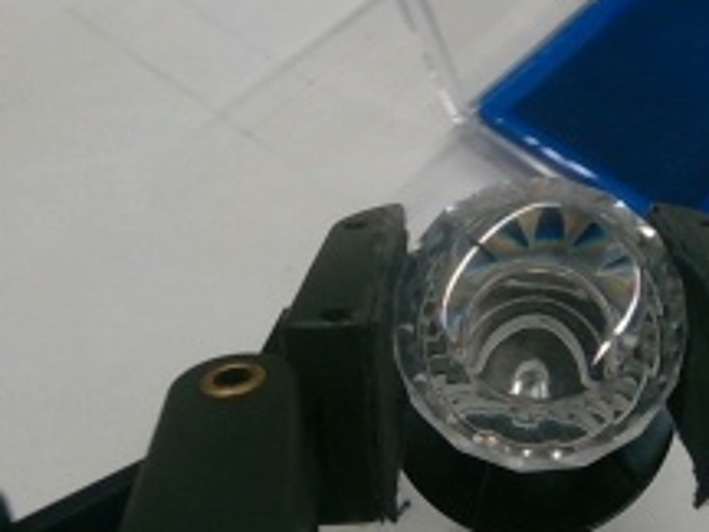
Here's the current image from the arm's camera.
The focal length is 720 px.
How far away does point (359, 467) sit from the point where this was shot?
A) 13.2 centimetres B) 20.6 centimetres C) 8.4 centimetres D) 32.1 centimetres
C)

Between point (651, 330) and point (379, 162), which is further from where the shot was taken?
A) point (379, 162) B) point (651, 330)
A)

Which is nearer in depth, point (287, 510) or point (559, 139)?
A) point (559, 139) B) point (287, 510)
B)

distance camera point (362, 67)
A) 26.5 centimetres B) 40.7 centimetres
A)

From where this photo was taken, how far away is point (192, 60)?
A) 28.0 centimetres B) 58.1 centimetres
A)

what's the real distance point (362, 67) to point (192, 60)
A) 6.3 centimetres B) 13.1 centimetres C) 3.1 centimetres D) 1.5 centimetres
A)

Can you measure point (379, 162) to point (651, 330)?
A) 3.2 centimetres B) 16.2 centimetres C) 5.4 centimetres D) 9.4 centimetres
B)

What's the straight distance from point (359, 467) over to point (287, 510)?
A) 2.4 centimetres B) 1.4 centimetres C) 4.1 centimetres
A)

